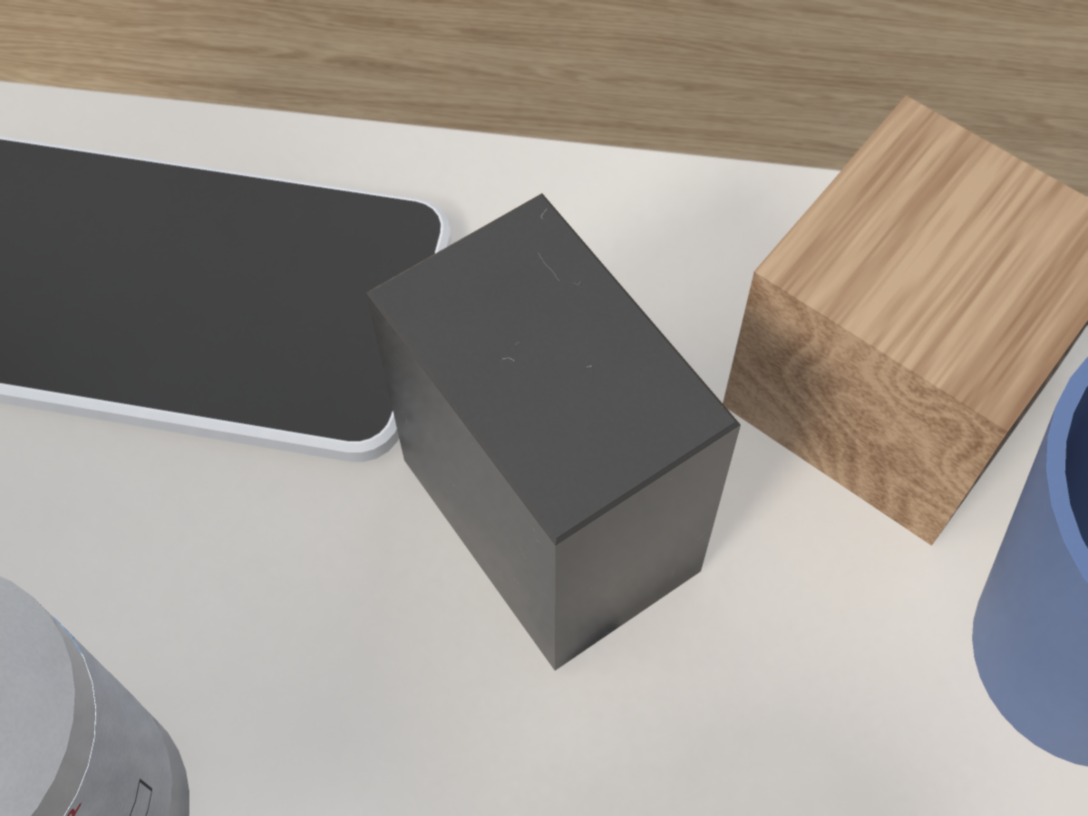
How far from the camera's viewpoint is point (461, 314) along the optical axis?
24.4 cm

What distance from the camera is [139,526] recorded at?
0.304 m

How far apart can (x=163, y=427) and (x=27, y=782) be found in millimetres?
123

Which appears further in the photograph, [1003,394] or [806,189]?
[806,189]

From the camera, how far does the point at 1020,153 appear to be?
46.16 inches

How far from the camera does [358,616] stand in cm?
29.4

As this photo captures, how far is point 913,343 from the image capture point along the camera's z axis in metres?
0.259

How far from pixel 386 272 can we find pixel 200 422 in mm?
57

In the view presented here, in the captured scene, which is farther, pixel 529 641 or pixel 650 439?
pixel 529 641

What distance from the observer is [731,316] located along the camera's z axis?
32.9cm

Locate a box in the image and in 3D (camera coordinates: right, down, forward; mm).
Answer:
(552,425), at (1, 3, 233)

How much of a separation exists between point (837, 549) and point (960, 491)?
0.113 ft

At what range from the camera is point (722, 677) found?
0.287m

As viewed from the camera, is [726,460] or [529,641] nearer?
[726,460]

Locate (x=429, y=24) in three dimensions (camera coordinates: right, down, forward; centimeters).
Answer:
(-10.6, -35.4, 124.6)

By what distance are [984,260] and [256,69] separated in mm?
1053

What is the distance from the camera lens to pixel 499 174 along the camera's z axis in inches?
13.75

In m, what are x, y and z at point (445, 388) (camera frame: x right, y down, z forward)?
(-0.017, -0.003, 0.237)
